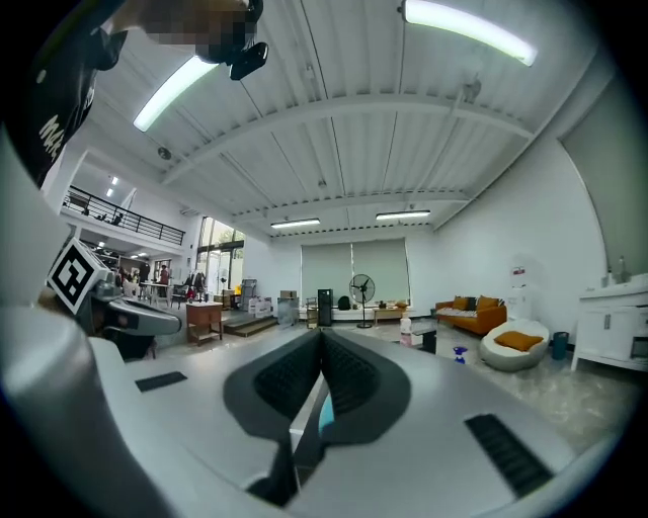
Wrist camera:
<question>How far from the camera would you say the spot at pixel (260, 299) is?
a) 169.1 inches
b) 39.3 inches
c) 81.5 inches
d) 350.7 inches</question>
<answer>a) 169.1 inches</answer>
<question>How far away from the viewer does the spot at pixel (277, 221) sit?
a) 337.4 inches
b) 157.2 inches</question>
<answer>b) 157.2 inches</answer>
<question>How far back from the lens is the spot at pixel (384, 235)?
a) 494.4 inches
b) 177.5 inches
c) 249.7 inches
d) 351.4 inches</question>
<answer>b) 177.5 inches</answer>
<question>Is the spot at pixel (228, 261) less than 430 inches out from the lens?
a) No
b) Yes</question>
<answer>b) Yes</answer>
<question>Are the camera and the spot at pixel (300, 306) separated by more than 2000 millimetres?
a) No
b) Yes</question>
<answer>b) Yes</answer>
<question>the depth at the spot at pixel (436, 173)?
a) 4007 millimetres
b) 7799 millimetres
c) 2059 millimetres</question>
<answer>c) 2059 millimetres</answer>
